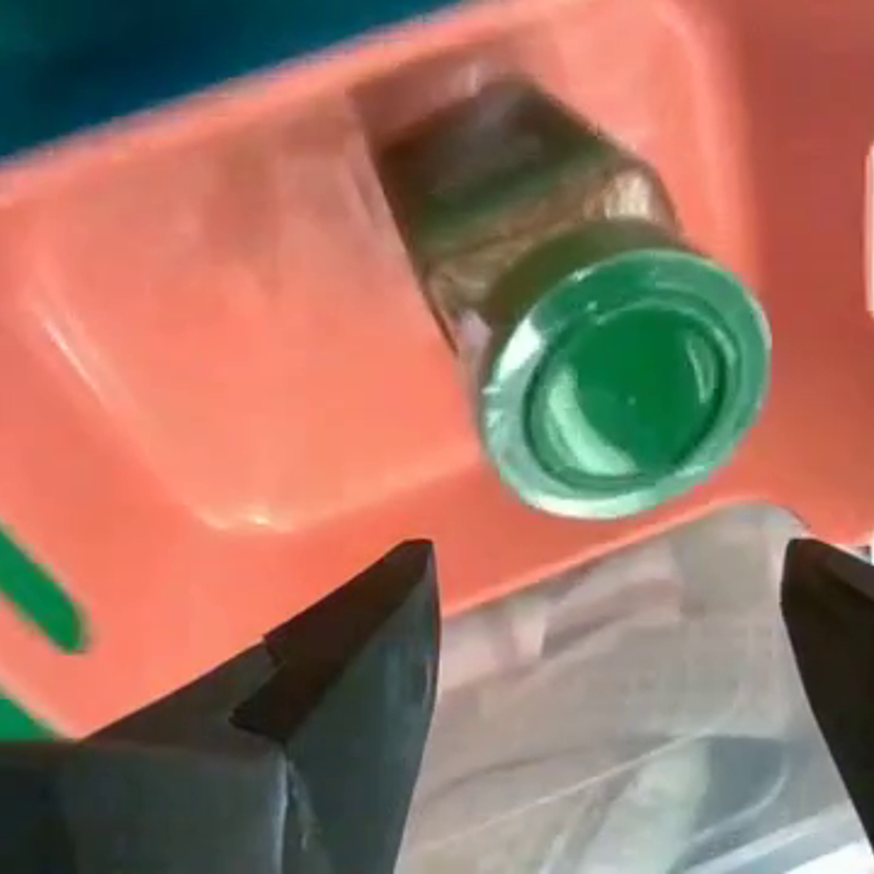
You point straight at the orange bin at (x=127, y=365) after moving 0.117 m left and 0.004 m up.
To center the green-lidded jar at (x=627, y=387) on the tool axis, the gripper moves 0.000 m right and 0.024 m up.
